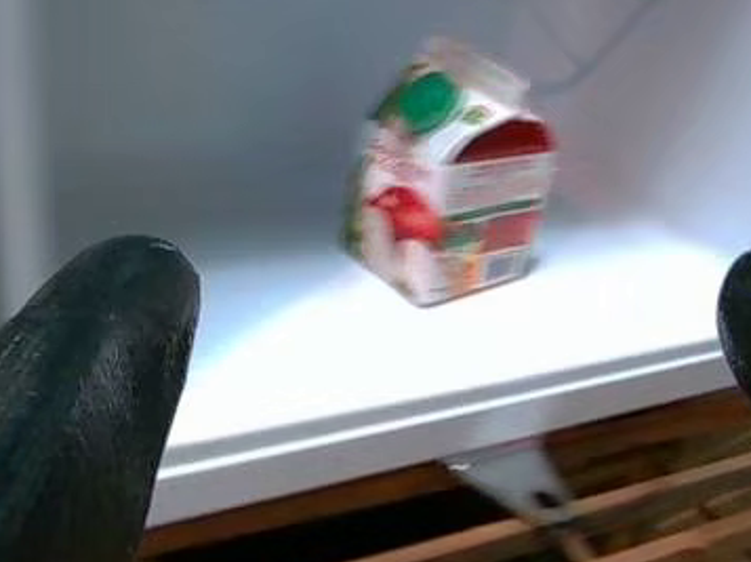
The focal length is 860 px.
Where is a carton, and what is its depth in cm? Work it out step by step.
Position in the image: (449, 184)
Opposite edges: (419, 301), (483, 57)
Apparent size = sqrt((483 - 419)^2 + (301 - 57)^2) = 252 px
True size ≈ 11.5 cm
Distance = focal length * true size / apparent size = 860 * 11.5 / 252 = 39.2 cm
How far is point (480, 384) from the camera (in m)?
0.346
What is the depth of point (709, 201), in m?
0.472
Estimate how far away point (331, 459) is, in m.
0.308
